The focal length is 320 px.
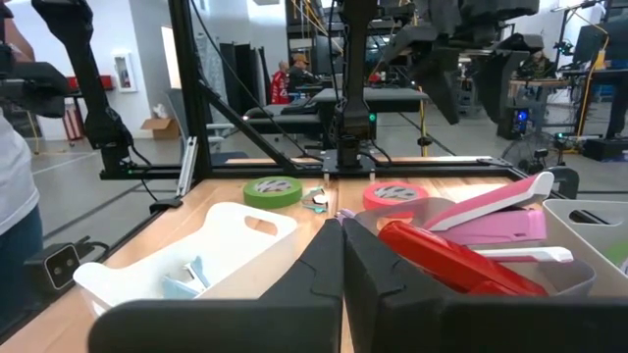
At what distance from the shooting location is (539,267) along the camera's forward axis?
39.4 centimetres

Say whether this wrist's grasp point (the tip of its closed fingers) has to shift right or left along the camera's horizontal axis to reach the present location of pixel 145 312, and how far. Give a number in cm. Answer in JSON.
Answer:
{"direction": "left", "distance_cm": 2.9}

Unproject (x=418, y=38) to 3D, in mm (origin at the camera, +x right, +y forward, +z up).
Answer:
(104, 312, 138)

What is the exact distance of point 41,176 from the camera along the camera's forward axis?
132.35 inches

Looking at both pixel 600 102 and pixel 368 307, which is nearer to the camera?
pixel 368 307

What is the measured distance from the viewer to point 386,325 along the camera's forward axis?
0.061 m

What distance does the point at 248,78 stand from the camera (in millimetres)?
5176

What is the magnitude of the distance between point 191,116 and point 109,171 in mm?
272

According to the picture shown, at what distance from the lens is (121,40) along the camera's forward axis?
13.214 ft

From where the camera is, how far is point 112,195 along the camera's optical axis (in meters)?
2.721

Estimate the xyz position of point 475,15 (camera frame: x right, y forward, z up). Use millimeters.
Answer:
(166, 322, 167)

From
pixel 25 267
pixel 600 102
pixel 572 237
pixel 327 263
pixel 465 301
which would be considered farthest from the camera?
pixel 600 102

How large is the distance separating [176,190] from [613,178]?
12.755 feet

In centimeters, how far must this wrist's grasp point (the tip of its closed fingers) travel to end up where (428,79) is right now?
30.2

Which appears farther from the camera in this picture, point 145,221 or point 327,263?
point 145,221

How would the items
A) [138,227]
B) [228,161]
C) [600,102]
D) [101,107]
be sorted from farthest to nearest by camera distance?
[600,102] > [228,161] > [101,107] > [138,227]

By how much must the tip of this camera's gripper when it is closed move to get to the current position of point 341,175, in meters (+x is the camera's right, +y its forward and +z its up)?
(0.058, 0.642, 0.027)

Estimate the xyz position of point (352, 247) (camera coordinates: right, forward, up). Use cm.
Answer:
(1.0, 8.3, -1.8)

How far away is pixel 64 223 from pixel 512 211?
2788 mm

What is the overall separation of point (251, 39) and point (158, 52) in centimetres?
147.0

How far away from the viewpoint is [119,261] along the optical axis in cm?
45.7

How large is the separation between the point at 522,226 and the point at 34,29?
530.2 centimetres

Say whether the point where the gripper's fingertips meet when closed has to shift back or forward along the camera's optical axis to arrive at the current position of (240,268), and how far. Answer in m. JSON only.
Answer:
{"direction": "forward", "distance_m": 0.179}

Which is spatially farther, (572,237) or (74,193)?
(74,193)

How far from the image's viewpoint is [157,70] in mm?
4425

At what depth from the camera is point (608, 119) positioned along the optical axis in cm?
352.7

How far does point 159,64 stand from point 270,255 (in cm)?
495.1
